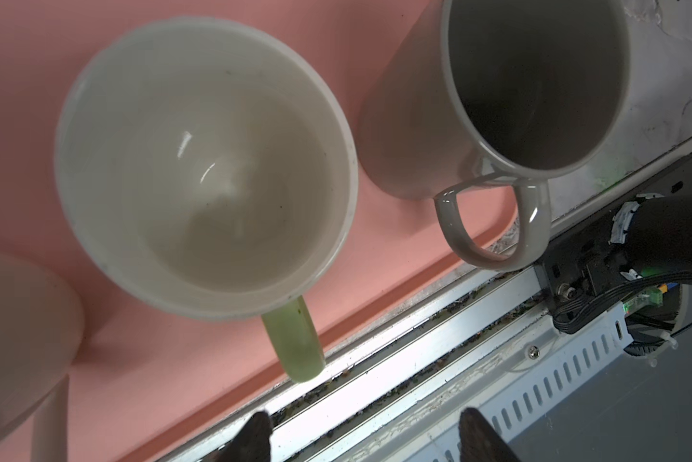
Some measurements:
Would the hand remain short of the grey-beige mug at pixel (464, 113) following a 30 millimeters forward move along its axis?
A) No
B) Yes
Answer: B
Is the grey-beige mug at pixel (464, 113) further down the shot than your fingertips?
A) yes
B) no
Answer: B
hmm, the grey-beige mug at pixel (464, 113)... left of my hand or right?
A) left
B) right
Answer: B
